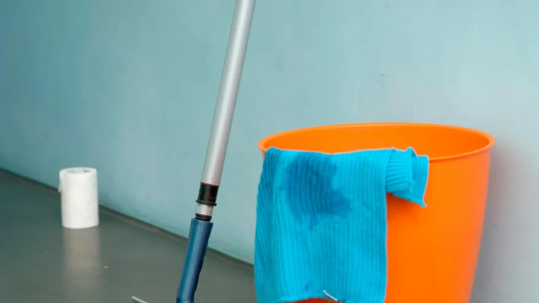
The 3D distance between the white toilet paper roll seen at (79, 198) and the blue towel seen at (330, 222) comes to 0.9 meters.
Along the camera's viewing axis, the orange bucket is 1.3 meters out.
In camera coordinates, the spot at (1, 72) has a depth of 2.6 meters.
